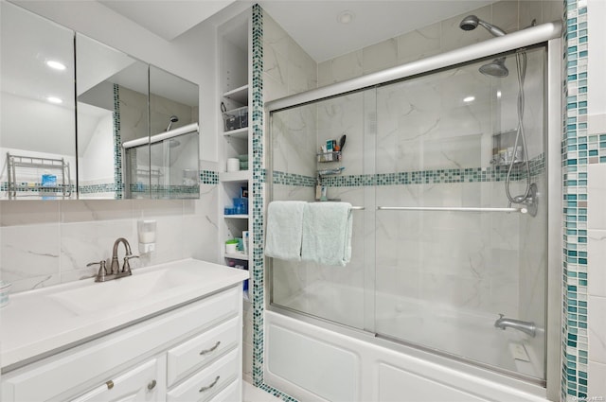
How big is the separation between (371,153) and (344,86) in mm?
419

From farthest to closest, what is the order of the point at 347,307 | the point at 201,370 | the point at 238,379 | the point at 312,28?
the point at 312,28
the point at 347,307
the point at 238,379
the point at 201,370

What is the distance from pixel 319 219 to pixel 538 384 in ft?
3.69

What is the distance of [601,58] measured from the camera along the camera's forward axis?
82cm

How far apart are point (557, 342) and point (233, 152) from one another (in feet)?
6.43

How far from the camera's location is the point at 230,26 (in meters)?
1.74

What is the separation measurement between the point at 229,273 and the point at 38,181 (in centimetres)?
87

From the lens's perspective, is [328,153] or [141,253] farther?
[328,153]

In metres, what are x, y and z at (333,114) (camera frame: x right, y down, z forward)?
(0.20, -0.57, 1.65)

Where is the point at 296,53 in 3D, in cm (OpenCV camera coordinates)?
(-5, -119, 201)

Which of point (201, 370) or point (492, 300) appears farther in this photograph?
point (492, 300)

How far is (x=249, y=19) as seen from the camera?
1.62m

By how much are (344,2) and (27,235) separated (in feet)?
6.77

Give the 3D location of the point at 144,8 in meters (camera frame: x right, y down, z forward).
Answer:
(-0.78, -0.95, 1.22)

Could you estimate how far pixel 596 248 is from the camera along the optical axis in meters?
0.83

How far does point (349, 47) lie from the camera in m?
2.10

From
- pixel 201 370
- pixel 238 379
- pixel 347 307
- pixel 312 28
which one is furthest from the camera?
pixel 312 28

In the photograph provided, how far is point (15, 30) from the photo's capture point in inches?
37.2

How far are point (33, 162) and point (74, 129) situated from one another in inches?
8.0

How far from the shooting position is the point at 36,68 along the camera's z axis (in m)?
0.99

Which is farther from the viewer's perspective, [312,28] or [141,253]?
[312,28]

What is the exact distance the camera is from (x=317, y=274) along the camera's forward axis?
1754 millimetres

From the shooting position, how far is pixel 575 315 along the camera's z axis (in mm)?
851
